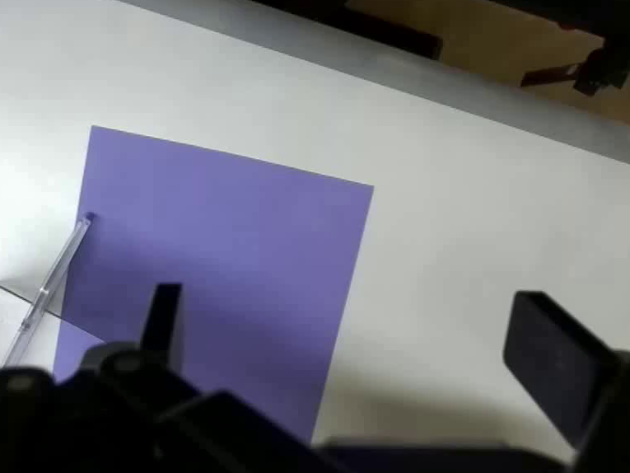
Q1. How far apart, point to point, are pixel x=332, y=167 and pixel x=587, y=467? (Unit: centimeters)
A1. 48.1 centimeters

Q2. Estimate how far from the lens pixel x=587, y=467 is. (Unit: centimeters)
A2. 8.8 centimeters

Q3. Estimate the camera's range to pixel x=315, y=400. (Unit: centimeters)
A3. 60.6 centimeters

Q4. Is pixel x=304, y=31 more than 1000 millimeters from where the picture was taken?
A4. no

